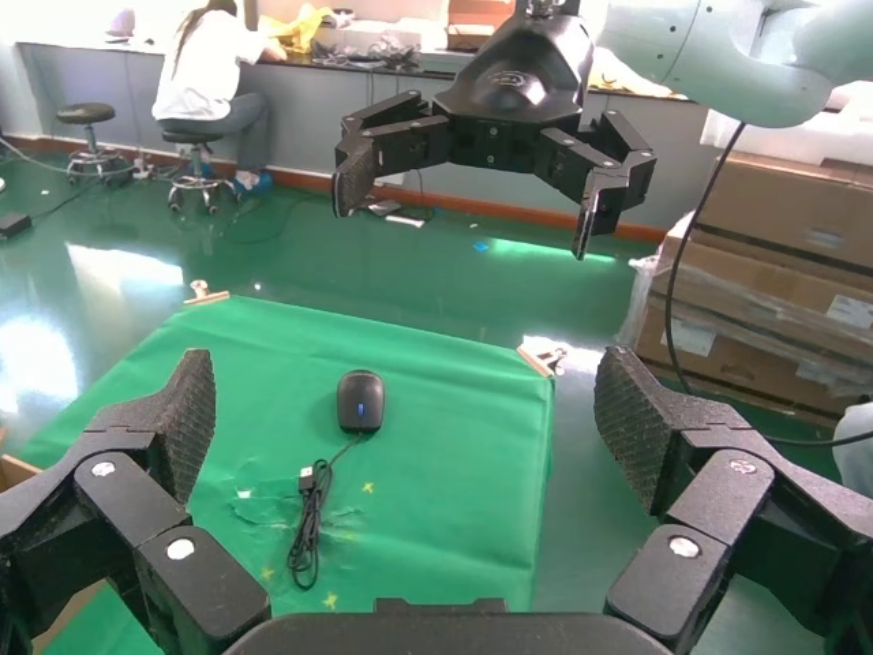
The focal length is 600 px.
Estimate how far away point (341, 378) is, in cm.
82.3
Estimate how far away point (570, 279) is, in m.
2.569
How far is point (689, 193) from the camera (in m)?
2.647
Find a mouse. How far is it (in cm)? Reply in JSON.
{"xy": [362, 385], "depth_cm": 74.6}
